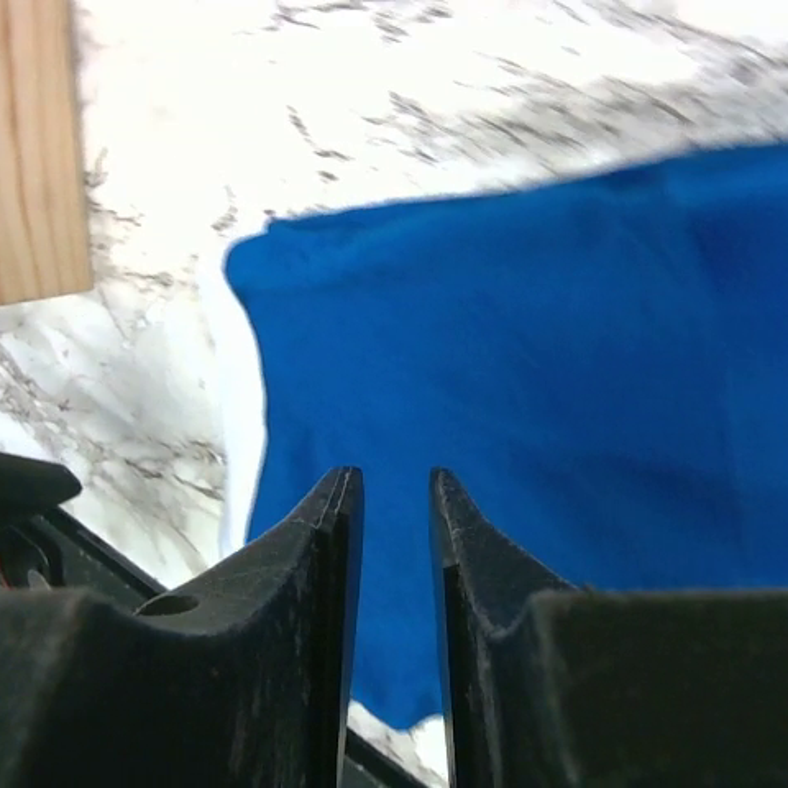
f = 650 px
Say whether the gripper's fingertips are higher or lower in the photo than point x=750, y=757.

higher

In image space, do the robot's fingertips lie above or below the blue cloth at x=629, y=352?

below

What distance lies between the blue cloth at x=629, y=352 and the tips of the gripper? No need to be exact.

7 cm

